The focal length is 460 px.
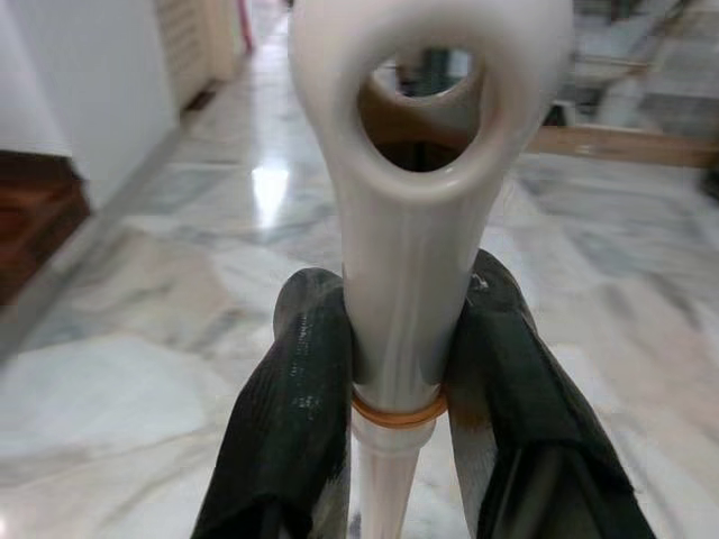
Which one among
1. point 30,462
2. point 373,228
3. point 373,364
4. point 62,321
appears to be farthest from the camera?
point 62,321

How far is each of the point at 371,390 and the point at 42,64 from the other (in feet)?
3.973

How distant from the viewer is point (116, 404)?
0.861 m

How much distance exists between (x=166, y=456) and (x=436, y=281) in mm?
898

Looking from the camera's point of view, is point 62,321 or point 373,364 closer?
point 373,364

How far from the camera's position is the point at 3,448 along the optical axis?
817 mm

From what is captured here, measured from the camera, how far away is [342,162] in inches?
2.32

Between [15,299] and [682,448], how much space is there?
1.355 m

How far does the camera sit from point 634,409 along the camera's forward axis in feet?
3.009

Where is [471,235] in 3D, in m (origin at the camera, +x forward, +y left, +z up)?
(0.064, -0.015, 0.004)

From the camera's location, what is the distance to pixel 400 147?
0.222 ft

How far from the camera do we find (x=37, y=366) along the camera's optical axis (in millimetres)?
905

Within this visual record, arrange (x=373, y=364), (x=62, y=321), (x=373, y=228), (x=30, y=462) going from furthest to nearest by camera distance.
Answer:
(x=62, y=321) → (x=30, y=462) → (x=373, y=364) → (x=373, y=228)

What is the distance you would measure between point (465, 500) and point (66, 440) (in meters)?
0.972

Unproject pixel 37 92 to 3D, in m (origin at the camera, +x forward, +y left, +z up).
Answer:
(0.987, 0.707, 0.373)

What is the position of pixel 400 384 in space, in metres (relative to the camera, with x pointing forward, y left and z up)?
(0.086, -0.007, -0.022)

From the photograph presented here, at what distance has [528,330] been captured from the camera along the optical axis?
0.072 meters

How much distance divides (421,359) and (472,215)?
0.031 meters

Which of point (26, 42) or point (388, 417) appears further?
point (26, 42)

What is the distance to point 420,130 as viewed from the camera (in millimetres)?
68

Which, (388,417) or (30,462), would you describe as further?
(30,462)

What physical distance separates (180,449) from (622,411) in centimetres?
85.1

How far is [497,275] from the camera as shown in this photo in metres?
0.089
